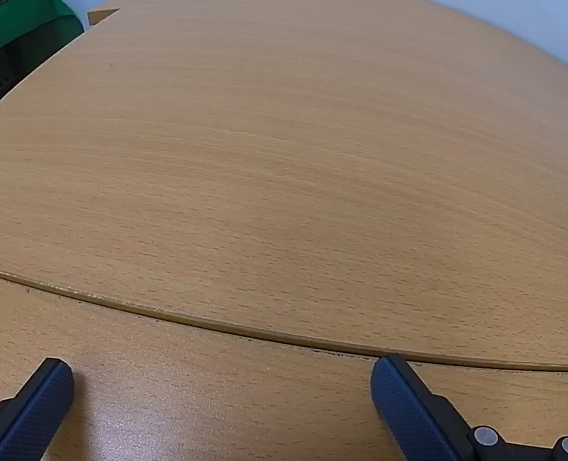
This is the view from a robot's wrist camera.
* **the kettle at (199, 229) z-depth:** Can't see any kettle.
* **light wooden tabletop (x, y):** (278, 176)
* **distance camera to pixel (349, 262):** 152 mm.
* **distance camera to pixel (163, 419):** 103 mm.
